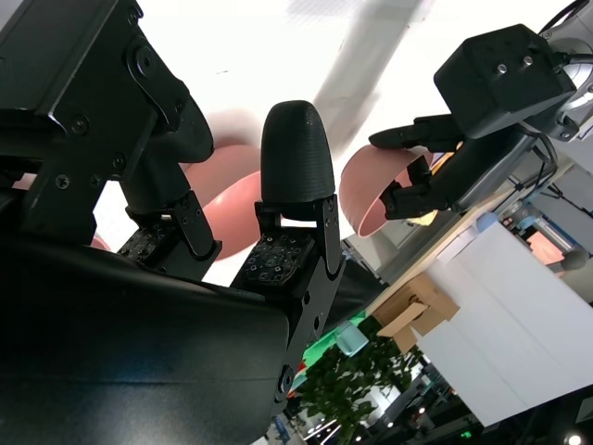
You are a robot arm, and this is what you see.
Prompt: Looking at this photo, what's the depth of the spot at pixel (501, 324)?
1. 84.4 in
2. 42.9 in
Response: 1

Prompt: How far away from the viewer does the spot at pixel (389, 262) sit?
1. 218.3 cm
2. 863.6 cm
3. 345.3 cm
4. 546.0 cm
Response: 1

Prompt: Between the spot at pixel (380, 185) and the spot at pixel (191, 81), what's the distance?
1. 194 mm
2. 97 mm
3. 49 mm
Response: 1

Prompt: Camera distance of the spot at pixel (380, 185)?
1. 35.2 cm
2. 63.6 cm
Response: 1

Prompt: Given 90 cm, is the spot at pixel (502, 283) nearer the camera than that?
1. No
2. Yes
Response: 1

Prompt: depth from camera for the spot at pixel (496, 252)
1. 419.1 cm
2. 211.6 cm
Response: 2

